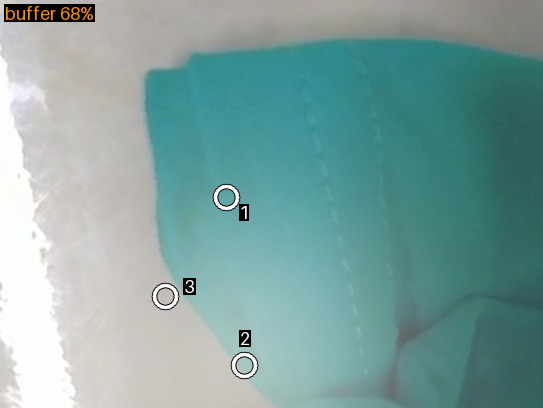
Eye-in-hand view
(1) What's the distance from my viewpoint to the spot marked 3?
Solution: approximately 9.0 centimeters
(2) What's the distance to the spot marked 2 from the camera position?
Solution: approximately 8.1 centimeters
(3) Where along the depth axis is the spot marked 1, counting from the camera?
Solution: approximately 7.6 centimeters
